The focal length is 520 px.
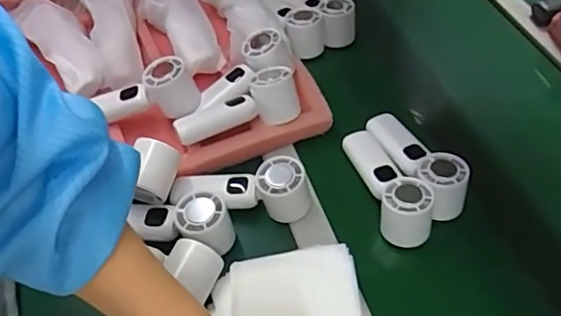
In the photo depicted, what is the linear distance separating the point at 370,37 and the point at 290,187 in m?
0.362

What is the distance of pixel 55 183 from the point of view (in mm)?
341

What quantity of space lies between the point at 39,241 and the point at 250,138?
330 millimetres

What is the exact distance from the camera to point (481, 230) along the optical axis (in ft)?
1.944

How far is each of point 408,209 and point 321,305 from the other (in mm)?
132

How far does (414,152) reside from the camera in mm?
615

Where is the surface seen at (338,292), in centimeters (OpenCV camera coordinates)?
(5.7, 13.3, 51.5)

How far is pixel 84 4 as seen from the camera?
2.350ft

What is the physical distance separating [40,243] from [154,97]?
0.319 m

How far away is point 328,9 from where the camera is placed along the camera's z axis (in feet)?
2.531

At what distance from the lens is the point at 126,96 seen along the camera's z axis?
623mm

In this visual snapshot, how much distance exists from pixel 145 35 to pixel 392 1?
1.564 feet

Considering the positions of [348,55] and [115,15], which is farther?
[348,55]

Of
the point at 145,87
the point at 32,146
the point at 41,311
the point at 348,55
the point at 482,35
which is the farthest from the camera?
the point at 482,35

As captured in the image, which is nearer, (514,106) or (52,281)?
(52,281)

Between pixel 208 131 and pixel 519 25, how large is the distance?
0.557m

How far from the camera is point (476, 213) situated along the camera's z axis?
1.984ft

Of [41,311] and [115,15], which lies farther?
[115,15]

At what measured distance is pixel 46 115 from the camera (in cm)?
33.6

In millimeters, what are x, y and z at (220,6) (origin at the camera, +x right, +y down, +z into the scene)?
(-86, -219, 753)

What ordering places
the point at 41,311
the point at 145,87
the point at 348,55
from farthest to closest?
the point at 348,55, the point at 145,87, the point at 41,311

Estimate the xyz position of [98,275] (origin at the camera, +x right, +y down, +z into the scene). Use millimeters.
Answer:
(-126, 81, 361)

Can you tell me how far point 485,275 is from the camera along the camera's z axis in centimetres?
56.3
